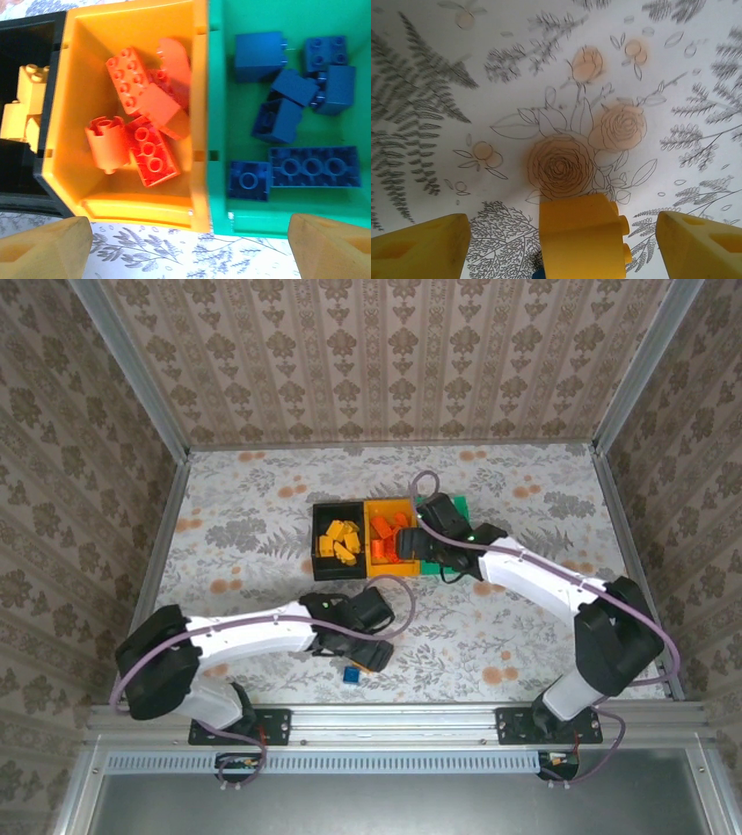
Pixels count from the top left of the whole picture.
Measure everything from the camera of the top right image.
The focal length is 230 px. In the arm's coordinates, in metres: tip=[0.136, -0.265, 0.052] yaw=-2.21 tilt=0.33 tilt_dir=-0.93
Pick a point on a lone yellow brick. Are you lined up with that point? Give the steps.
Lone yellow brick: at (579, 232)
Spot straight below the gripper: (555, 190)
Offset right in the picture: about 0.008 m
Offset up in the picture: about -0.009 m
Picture right, in the arm's axes = (cos(yaw), sin(yaw)) = (cos(-2.21), sin(-2.21)) = (-0.597, -0.803)
Picture up, in the arm's axes = (-sin(yaw), cos(yaw)) = (0.803, -0.597)
Move = offset right * picture right + offset up * picture up = 0.008 * (-0.597, -0.803) + (-0.009) * (0.803, -0.597) = (-0.012, -0.001) m
Goal = tip + move = (0.136, -0.265) + (-0.012, -0.001) = (0.124, -0.266) m
Length of the move = sqrt((-0.012)^2 + (-0.001)^2) = 0.012 m
Lined up (within 0.02 m)? 0.012 < 0.02, so yes
